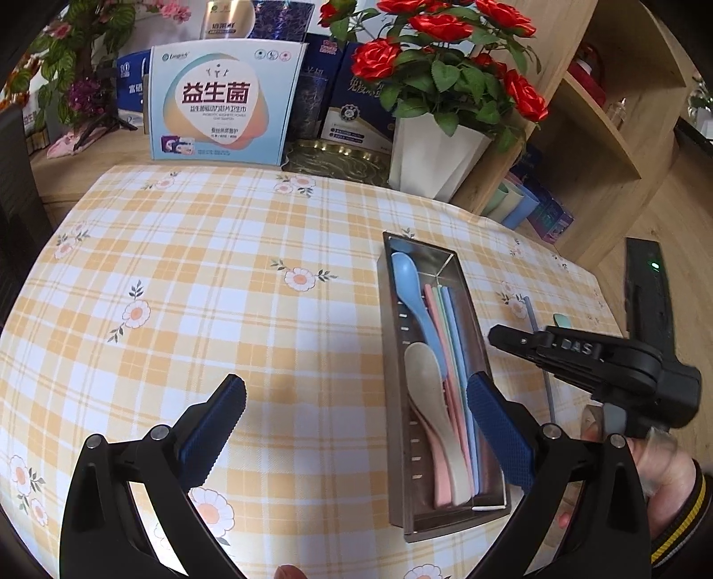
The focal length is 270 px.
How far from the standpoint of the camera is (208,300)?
0.730 feet

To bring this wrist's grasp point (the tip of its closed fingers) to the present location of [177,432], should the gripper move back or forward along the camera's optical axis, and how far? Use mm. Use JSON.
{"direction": "back", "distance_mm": 67}

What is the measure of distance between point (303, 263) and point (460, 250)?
243 mm

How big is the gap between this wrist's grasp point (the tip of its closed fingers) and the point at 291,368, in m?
0.098

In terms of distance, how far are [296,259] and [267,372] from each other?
0.421 ft

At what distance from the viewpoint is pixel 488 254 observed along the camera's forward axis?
0.418m

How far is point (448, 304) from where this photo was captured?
0.946 feet

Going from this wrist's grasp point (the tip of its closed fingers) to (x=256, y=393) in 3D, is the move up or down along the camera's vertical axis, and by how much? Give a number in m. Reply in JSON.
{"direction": "down", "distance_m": 0.039}

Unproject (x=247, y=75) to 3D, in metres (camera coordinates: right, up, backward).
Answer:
(-0.167, 0.342, -0.298)

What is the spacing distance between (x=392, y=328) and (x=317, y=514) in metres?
0.157

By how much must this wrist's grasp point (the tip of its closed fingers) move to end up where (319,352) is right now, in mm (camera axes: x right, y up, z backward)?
(-29, -13, -97)

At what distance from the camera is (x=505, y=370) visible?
10.79 inches

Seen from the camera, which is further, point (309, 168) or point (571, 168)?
point (571, 168)

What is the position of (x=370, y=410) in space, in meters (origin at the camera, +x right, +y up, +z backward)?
(0.013, -0.093, -0.208)

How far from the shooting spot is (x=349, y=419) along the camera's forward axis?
0.652 feet

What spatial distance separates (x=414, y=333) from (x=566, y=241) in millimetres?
674

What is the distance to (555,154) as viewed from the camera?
24.30 inches

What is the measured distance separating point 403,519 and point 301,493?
0.072 m

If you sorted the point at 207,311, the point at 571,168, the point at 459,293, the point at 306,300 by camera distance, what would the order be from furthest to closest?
the point at 571,168, the point at 459,293, the point at 306,300, the point at 207,311

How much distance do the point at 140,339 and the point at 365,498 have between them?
0.723 ft

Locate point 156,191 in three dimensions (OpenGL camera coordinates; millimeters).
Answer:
(-274, 144, -286)

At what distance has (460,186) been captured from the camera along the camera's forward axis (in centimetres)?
47.8

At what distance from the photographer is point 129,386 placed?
0.500 feet

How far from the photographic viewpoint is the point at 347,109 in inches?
20.34

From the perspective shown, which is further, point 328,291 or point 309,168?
point 309,168

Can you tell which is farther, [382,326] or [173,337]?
[382,326]

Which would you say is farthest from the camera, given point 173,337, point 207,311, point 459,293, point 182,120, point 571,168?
point 571,168
